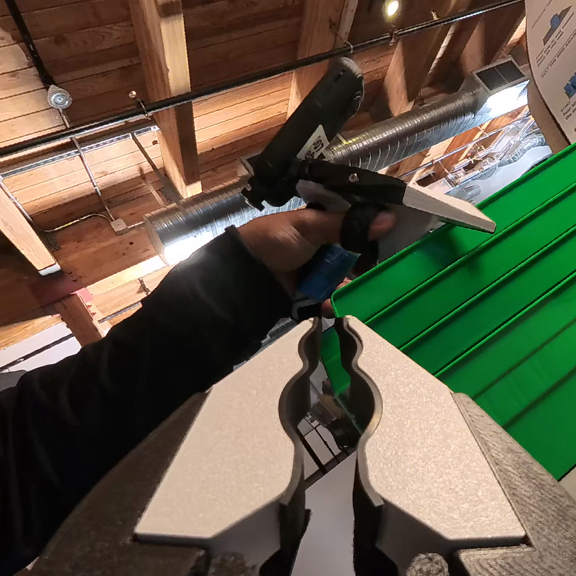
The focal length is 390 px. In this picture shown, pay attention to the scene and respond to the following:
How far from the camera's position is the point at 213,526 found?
61mm

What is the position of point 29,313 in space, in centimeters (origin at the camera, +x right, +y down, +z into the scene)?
(-195.0, 24.4, 320.9)

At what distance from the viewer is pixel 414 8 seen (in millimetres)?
3846

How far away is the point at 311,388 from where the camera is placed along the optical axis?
4.317 m

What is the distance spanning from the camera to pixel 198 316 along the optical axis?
0.318 meters

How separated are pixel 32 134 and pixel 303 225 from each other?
310.0cm

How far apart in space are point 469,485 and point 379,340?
0.053 m

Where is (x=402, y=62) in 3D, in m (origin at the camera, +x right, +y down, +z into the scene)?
(1.144, -2.130, 4.128)

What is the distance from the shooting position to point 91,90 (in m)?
2.847

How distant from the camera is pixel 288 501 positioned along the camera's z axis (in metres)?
0.065

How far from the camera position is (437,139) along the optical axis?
415.6 centimetres

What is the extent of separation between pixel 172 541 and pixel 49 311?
12.058ft

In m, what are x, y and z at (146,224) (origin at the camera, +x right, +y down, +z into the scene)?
(-0.963, -0.402, 2.964)

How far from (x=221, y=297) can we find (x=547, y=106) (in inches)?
24.05

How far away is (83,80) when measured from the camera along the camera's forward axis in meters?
2.780

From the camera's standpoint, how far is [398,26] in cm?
387.2

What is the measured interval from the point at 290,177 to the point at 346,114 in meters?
0.073

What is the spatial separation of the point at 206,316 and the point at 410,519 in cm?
27.2
